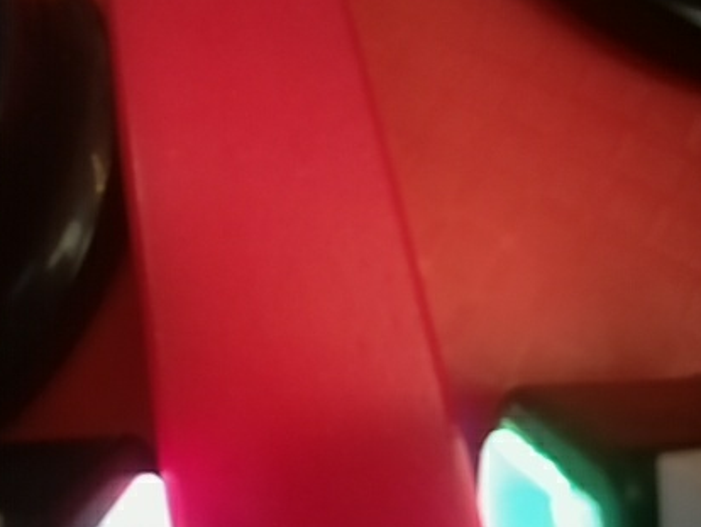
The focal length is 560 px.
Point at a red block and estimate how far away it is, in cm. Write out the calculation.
Position in the image: (314, 456)
Edge pixels: (143, 273), (406, 231)
Size in pixels = sqrt((406 - 143)^2 + (273 - 231)^2) = 266 px
Actual size: about 2.8 cm
Depth = focal length * actual size / size in pixels = 560 * 2.8 / 266 = 5.9 cm
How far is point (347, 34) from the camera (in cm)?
6.6
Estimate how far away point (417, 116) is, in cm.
7.8
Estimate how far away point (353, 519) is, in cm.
5.4
